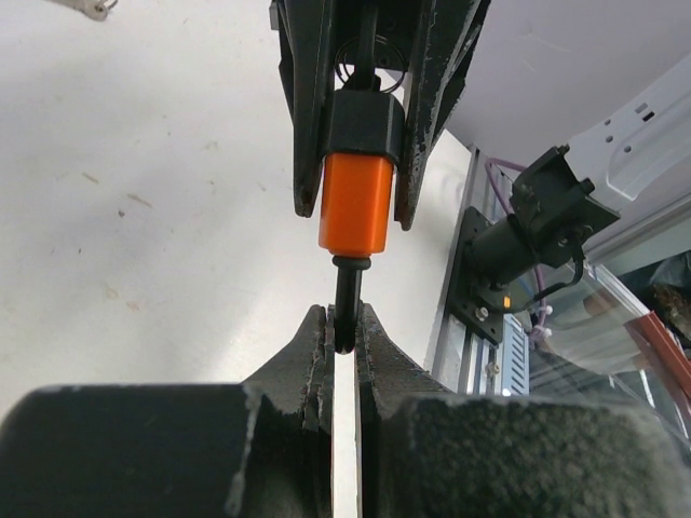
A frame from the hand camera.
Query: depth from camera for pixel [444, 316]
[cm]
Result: The depth is 39.4 cm.
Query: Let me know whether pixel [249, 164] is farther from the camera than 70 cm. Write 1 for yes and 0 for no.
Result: 0
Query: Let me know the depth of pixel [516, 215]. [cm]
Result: Somewhere near 42.9 cm.
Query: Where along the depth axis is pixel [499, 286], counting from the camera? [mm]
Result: Estimated at 450 mm.
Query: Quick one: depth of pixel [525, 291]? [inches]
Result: It's about 20.0 in away.
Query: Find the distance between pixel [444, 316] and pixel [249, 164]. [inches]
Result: About 8.6 in, straight-line.
